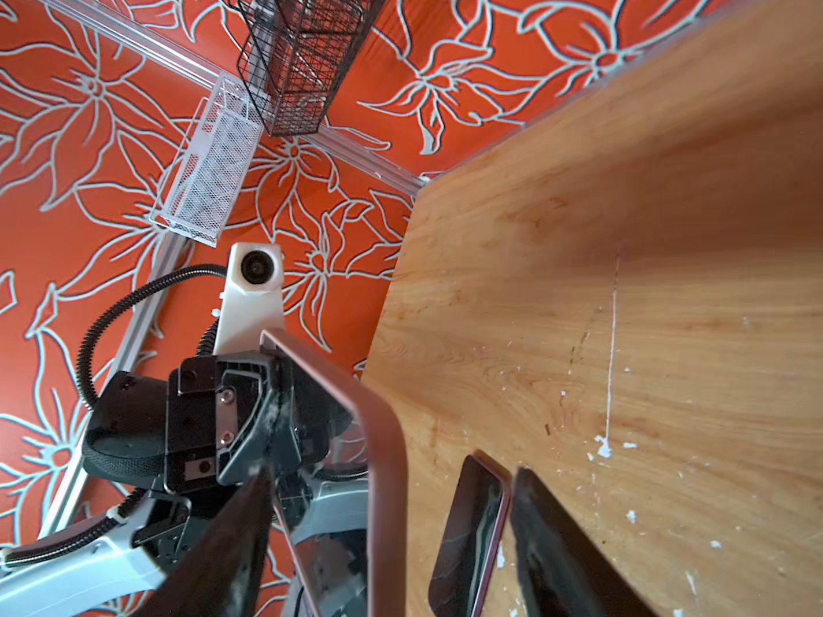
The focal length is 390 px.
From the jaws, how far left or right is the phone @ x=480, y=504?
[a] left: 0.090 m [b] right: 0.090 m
[b] right: 0.090 m
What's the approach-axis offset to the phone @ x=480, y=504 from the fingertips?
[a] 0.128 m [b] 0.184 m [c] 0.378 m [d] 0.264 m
[b] 0.184 m
